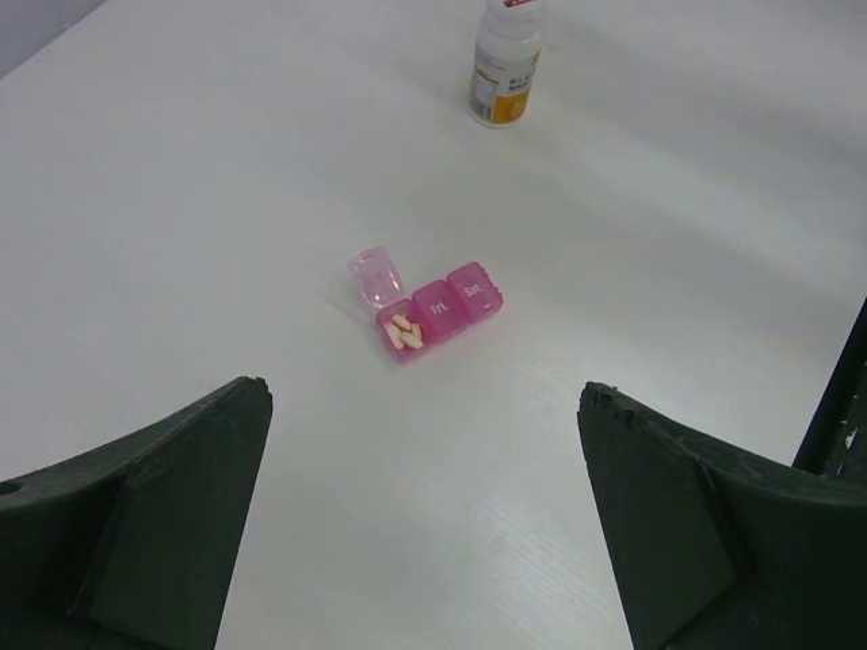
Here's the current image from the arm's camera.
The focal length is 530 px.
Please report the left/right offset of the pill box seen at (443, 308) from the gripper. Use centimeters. Right: 1.1 centimeters.
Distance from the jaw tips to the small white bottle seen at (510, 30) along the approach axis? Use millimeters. 314 millimeters.
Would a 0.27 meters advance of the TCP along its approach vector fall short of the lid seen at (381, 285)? No.
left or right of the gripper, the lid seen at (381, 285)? Left.
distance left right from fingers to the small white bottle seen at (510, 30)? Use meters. Right: 0.059 meters.
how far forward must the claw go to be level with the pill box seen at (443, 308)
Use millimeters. 165 millimeters.
